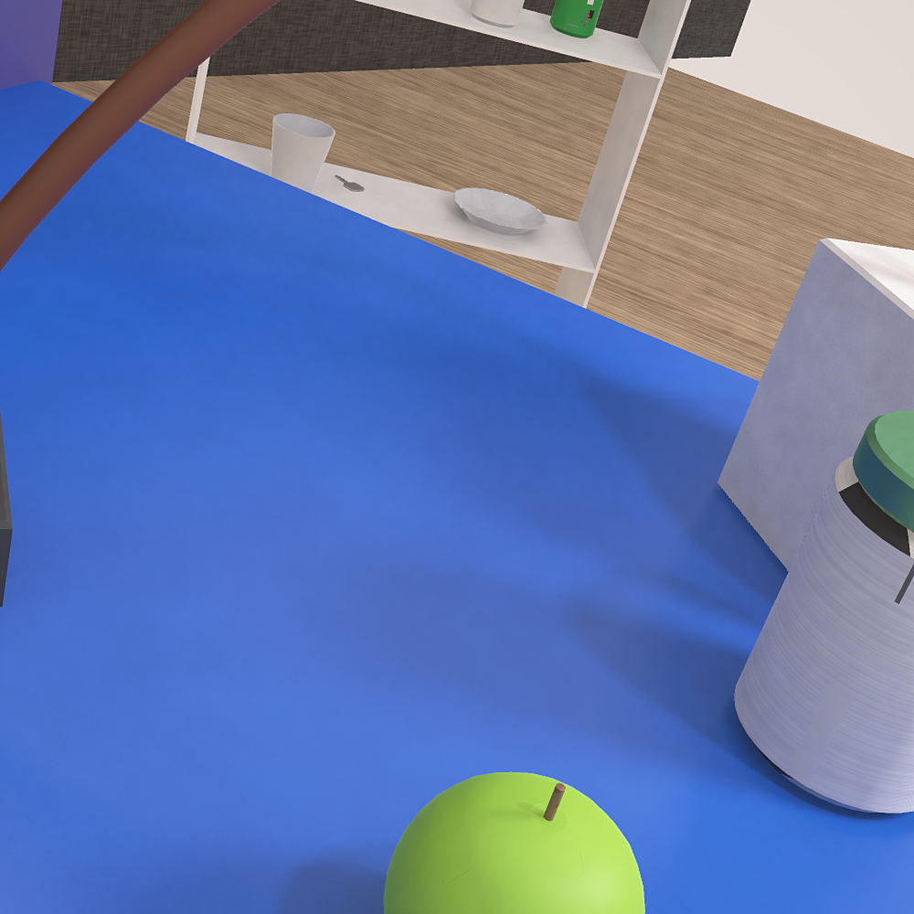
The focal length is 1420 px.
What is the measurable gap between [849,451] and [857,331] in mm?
47

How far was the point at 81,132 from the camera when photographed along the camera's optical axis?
423 millimetres

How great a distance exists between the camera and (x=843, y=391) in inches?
22.42

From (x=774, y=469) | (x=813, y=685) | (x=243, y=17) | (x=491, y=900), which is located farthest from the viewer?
(x=774, y=469)

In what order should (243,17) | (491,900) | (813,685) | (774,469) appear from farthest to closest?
(774,469)
(813,685)
(243,17)
(491,900)

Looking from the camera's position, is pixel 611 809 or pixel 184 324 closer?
pixel 611 809

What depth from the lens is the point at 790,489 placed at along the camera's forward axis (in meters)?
0.598

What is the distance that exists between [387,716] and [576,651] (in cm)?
8.8

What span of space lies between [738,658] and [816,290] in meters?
0.161

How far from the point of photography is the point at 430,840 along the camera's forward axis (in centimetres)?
34.2

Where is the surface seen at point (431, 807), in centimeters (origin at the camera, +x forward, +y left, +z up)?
(35.5, 0.6, -8.7)

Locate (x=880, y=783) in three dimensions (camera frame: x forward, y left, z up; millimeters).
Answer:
(461, -137, -106)

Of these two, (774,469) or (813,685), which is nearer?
(813,685)

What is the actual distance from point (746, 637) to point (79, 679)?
0.254m

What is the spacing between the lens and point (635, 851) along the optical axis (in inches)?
16.92

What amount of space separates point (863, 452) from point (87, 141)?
0.256 meters

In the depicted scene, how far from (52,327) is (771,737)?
13.55 inches

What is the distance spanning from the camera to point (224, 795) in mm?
405

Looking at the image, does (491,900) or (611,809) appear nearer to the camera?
(491,900)

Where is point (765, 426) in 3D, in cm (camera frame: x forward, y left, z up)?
(61.6, -13.3, 1.3)

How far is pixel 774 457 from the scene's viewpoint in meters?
0.609

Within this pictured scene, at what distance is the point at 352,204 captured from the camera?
208.6cm

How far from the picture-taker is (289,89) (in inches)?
138.58
